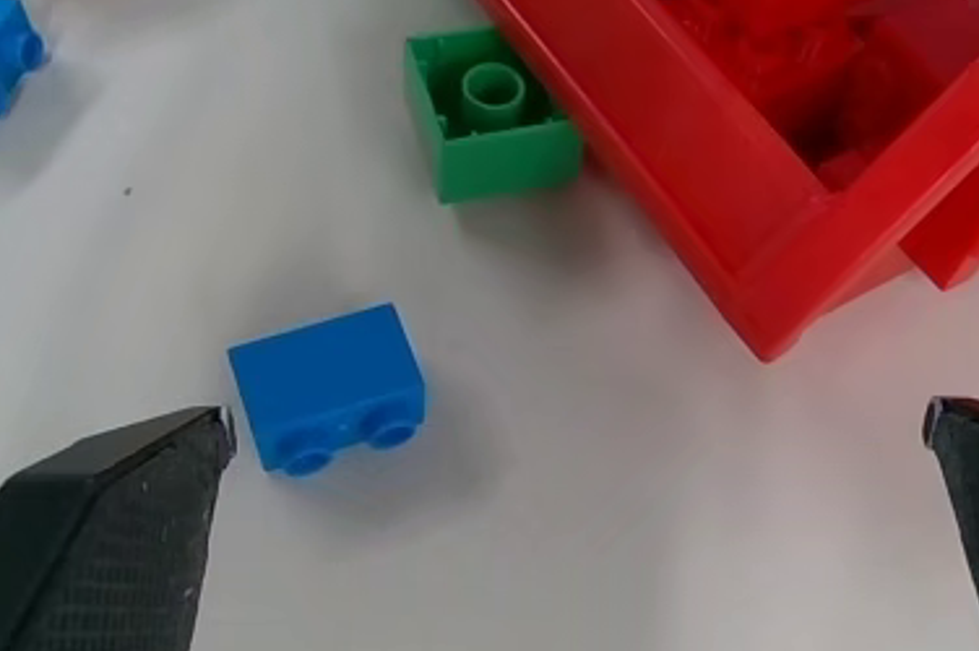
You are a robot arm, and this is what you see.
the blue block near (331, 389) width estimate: 3.0 centimeters
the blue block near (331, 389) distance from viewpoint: 17.6 centimeters
